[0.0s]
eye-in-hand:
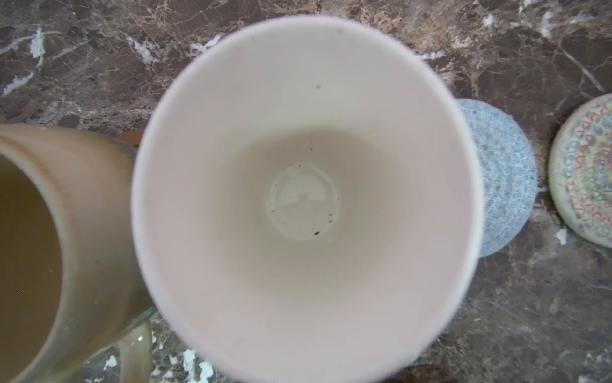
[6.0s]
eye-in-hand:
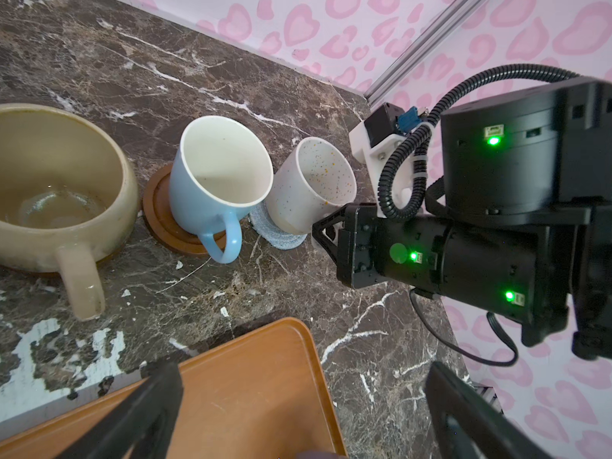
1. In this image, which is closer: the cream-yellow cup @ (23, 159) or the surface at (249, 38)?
cream-yellow cup @ (23, 159)
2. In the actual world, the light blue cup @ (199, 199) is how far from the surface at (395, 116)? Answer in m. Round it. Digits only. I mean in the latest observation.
0.18
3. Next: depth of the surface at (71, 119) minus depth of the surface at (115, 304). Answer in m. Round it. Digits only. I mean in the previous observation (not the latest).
0.09
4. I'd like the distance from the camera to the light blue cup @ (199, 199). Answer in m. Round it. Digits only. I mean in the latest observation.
0.21
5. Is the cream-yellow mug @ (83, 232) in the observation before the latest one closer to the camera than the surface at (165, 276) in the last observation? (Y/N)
Y.
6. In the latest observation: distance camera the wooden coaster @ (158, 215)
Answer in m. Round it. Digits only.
0.27
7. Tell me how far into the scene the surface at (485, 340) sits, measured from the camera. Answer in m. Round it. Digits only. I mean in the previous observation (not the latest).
0.16
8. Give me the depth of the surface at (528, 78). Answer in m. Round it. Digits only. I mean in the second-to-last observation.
0.16
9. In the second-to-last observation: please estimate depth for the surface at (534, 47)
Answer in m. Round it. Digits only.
0.16
